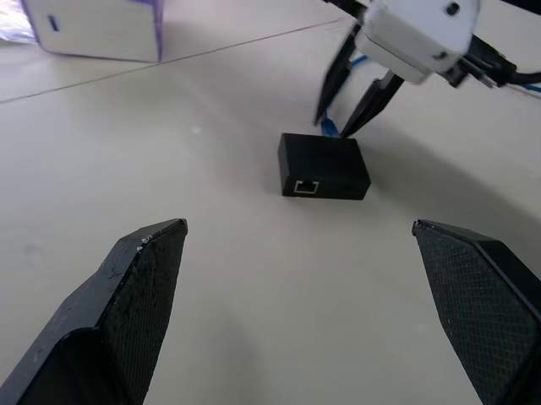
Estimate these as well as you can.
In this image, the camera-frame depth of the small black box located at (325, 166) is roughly 8.2 in.
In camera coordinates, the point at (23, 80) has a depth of 9.1 in.
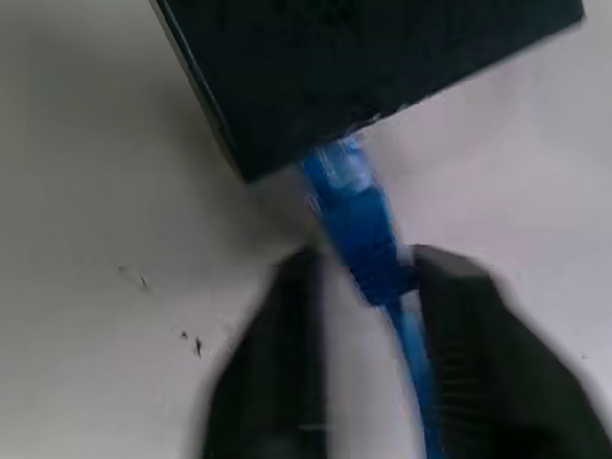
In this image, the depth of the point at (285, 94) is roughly 2.7 in.
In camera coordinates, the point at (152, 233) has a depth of 3.8 in.
